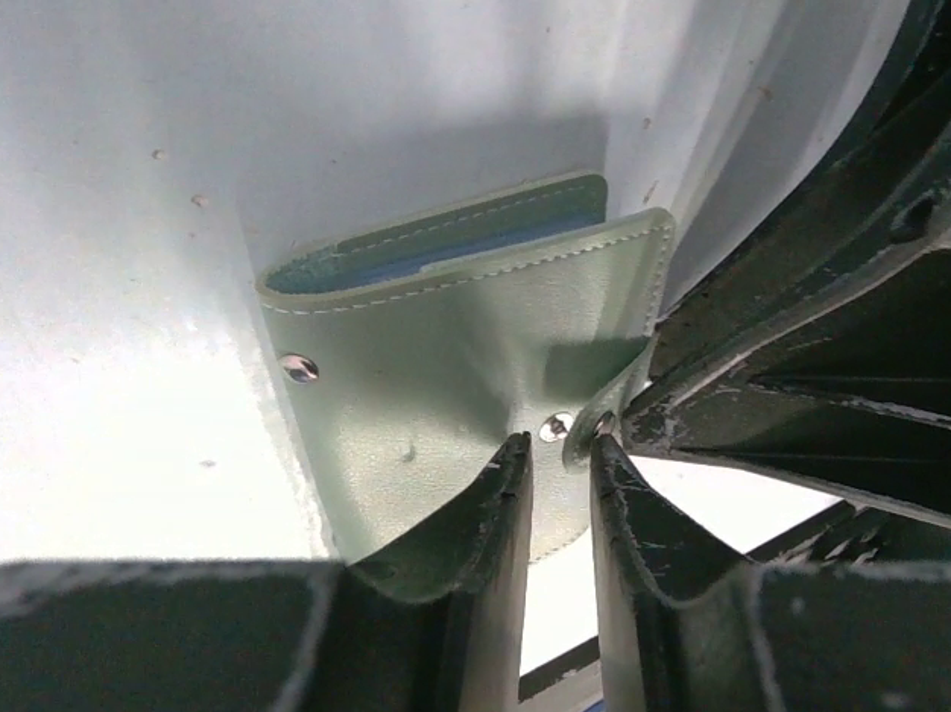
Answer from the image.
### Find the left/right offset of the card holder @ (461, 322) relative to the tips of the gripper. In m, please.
left 0.018

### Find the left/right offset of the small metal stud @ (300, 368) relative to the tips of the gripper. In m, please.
left 0.046

